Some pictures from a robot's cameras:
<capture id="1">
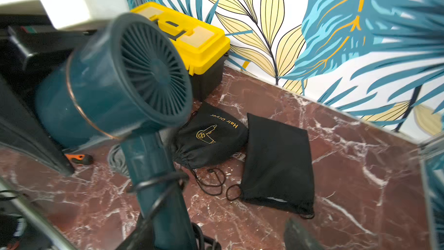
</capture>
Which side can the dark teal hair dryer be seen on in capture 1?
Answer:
Left.
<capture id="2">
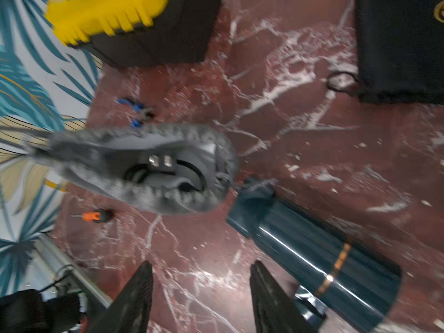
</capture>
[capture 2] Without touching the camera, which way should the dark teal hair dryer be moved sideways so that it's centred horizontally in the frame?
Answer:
Left.
